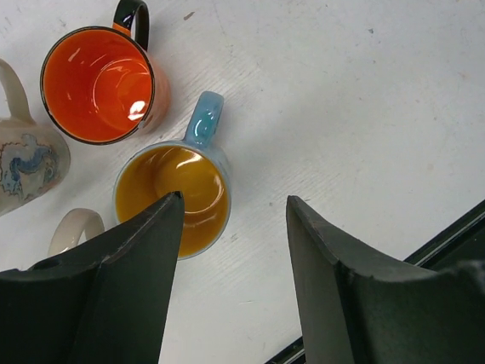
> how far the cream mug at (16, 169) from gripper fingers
19.0 cm, roughly.
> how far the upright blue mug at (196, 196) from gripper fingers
20.2 cm, roughly.
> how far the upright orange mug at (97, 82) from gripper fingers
24.1 cm, roughly.
